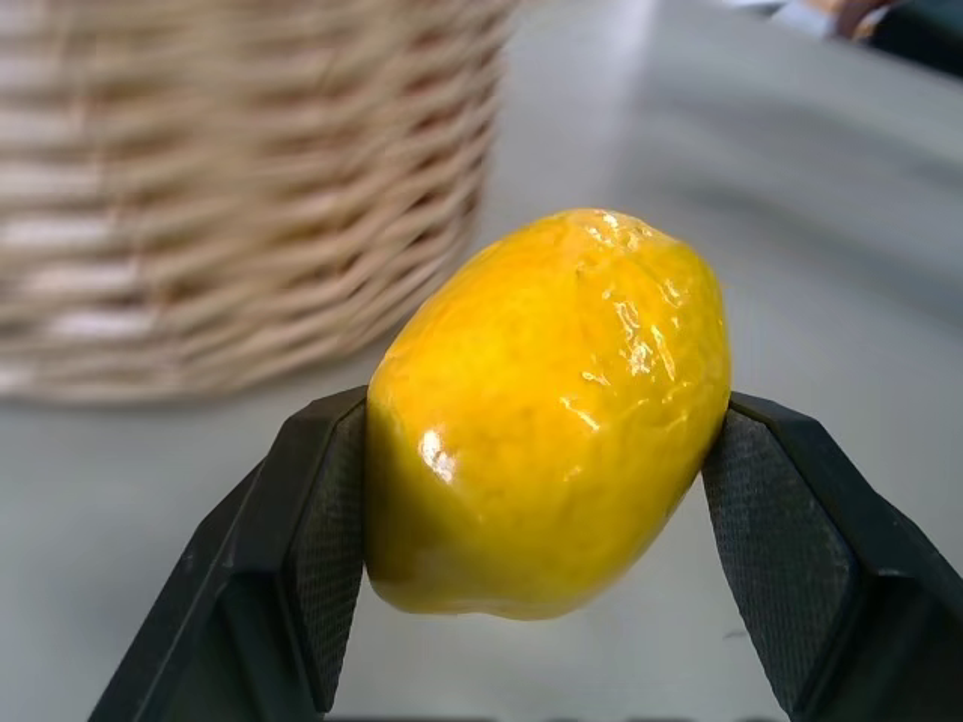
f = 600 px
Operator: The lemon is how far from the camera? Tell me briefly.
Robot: Its depth is about 7.3 centimetres.
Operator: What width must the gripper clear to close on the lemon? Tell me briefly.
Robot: Around 5.0 centimetres across.
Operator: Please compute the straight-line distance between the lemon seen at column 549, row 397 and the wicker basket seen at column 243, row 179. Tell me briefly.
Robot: I'd say 7.7 centimetres.
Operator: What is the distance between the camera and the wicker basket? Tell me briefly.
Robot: Somewhere near 11.2 centimetres.
